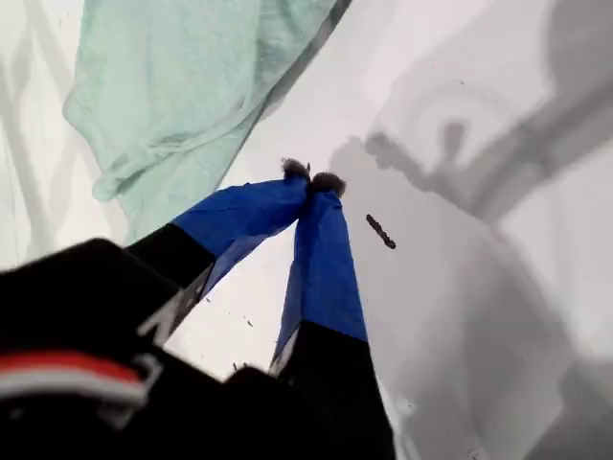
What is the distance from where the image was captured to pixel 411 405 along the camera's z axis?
176mm

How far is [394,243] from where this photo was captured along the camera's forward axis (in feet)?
0.54

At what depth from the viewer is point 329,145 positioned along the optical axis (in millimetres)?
177
